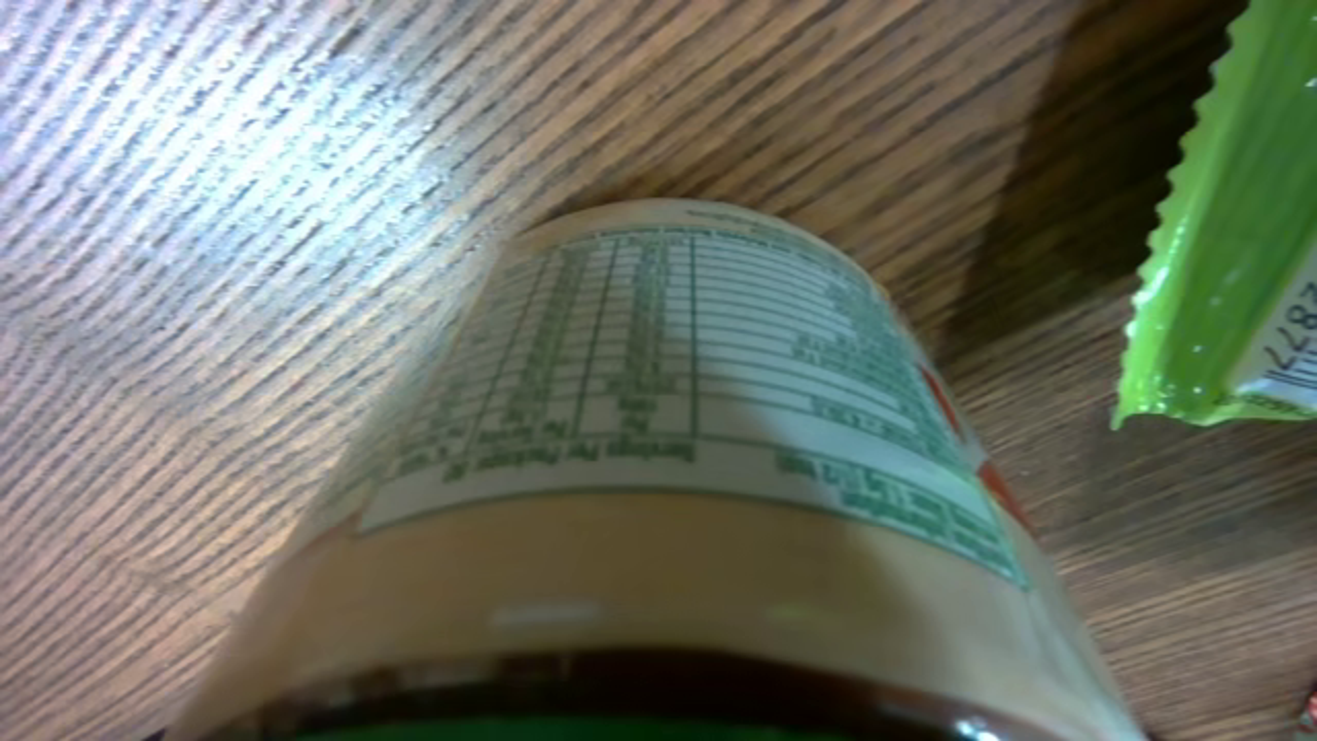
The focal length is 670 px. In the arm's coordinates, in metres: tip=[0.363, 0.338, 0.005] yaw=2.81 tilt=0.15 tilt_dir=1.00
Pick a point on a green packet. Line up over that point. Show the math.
Green packet: pixel (1223, 328)
Spot straight below the gripper: (655, 524)
Error right in the picture ≈ 0.056 m
Error up in the picture ≈ 0.048 m
Picture right, in the arm's axes = (cos(yaw), sin(yaw)) = (cos(2.81), sin(2.81)) = (-0.946, 0.326)
Picture up, in the arm's axes = (-sin(yaw), cos(yaw)) = (-0.326, -0.946)
Move = error right × picture right + error up × picture up = 0.056 × (-0.946, 0.326) + 0.048 × (-0.326, -0.946) = (-0.069, -0.027) m
Goal = tip + move = (0.363, 0.338) + (-0.069, -0.027) = (0.294, 0.311) m
Distance to move = √((-0.069)² + (-0.027)²) = 0.074 m
Lined up to begin with (within 0.02 m)? 0.074 ≥ 0.02, so no
